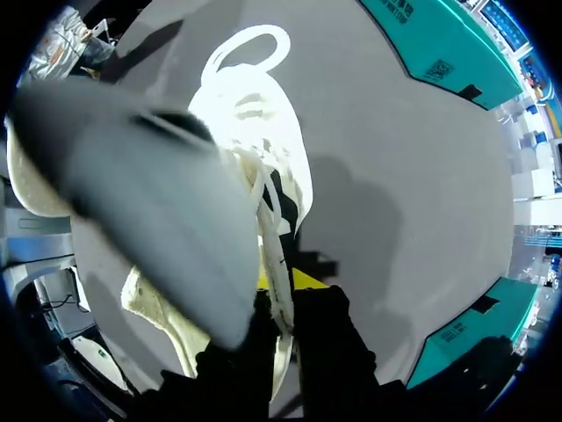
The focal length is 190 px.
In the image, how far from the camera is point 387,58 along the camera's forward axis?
0.185 metres

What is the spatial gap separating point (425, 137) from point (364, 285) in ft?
0.643

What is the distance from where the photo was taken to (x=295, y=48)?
184mm

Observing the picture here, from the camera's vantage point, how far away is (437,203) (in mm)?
175

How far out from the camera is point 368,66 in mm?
183

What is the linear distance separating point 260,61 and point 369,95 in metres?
0.139

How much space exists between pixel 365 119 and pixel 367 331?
9.76 inches

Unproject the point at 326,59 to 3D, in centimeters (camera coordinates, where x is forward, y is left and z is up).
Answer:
(18.3, -5.3, 18.3)

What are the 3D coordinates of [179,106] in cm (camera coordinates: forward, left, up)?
(17.9, 12.8, 11.6)

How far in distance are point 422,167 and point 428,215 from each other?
2.30 inches

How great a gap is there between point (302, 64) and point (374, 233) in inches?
8.34

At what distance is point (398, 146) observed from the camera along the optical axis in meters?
0.178

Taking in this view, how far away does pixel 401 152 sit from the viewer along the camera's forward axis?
178 mm

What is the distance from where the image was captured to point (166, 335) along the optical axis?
6.44 inches

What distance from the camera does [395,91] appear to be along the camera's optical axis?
0.595ft

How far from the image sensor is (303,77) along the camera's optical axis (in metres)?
0.181

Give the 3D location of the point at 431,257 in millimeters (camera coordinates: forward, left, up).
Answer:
(172, -183, -68)

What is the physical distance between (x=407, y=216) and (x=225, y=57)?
0.299 m
